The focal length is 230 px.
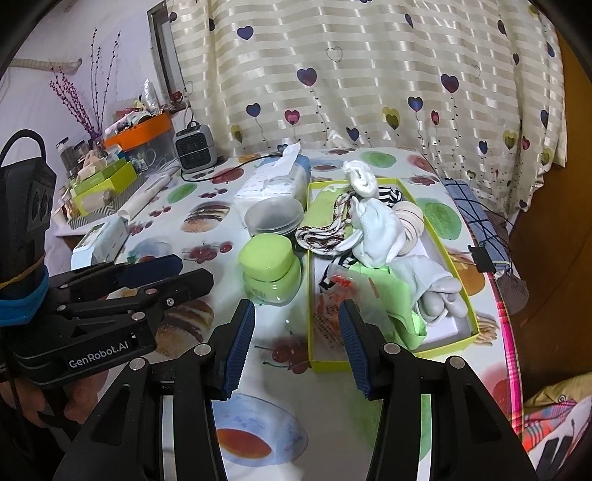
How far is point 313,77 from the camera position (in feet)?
1.830

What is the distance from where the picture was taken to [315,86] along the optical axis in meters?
0.577

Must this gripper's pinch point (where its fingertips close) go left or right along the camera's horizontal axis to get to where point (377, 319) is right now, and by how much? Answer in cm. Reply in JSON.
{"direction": "right", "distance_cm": 6.3}

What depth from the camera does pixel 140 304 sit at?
0.096 metres

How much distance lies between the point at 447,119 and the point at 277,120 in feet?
1.841

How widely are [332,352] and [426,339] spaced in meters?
0.090

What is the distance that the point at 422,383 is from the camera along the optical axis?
2.44 inches

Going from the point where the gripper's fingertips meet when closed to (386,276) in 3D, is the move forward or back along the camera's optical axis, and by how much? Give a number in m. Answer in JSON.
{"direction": "forward", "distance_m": 0.049}

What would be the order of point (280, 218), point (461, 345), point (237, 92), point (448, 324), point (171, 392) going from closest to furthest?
point (171, 392)
point (461, 345)
point (448, 324)
point (280, 218)
point (237, 92)

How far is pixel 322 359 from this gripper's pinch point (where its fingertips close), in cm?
7.4

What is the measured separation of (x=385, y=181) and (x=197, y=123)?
0.560 metres

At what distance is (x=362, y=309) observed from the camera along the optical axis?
6.77 inches

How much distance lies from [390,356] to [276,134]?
723mm

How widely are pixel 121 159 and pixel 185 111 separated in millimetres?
300

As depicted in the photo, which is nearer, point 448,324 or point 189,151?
point 448,324

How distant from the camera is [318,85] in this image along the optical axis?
0.572 metres

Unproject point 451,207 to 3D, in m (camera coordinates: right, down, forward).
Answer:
(0.266, -0.069, 0.316)

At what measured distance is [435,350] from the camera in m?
0.145

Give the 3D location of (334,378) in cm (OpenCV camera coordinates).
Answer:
(3.4, 11.2, 17.2)

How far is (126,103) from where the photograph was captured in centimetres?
58.3

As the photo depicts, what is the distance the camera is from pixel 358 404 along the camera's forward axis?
151mm

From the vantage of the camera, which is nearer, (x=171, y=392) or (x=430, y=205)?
(x=171, y=392)

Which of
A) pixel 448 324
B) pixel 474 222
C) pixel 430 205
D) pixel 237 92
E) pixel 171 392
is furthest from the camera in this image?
pixel 237 92

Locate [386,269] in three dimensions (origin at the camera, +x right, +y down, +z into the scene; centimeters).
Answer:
(8.1, 1.9, 19.0)

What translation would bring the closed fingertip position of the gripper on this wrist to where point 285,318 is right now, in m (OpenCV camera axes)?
(-0.010, 0.035, 0.097)

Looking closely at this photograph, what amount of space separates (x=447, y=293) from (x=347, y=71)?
643 millimetres

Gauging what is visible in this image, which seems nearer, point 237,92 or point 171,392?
point 171,392
